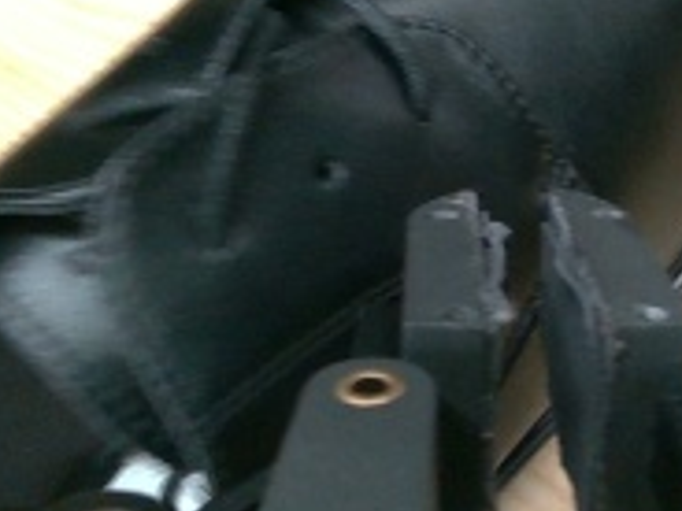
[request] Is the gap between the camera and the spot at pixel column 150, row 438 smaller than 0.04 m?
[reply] no
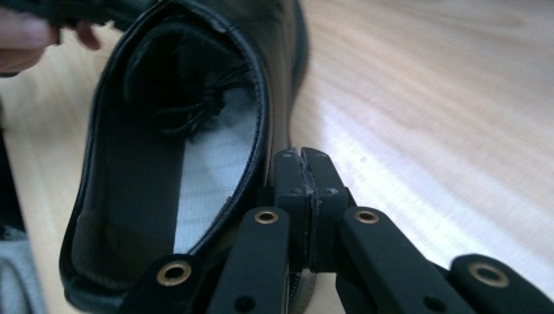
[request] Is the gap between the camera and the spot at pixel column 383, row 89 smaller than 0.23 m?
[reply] yes
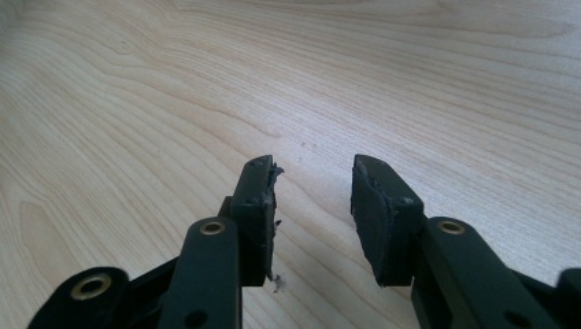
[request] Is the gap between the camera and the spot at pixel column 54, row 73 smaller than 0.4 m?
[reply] yes
